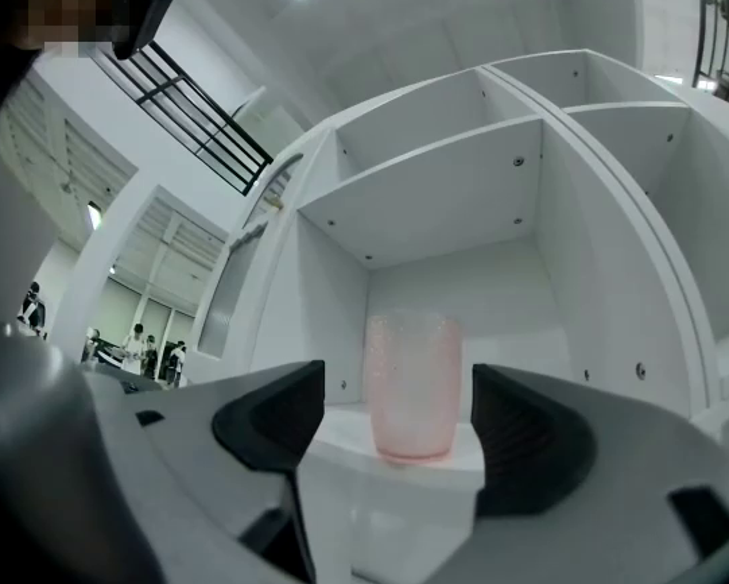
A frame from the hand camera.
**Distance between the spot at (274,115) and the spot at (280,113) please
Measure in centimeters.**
Approximately 14.8 centimeters.

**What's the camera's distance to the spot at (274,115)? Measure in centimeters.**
I'd estimate 296.0 centimeters.

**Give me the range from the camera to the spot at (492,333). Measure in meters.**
Approximately 0.303 meters.

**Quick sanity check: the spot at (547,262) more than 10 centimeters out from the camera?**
Yes.

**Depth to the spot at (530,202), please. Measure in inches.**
Around 9.6 inches.

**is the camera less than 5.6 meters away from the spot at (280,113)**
Yes.

